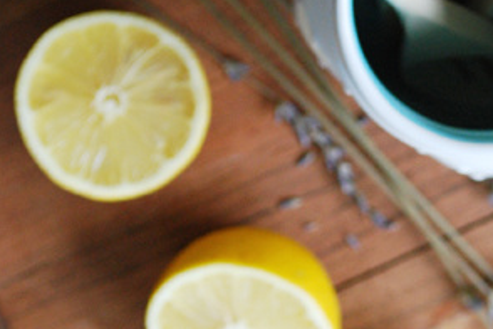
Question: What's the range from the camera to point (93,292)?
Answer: 0.503 m

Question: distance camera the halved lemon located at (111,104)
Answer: 0.478 m

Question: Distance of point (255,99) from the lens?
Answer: 0.502 m

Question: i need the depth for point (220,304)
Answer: 0.484 m

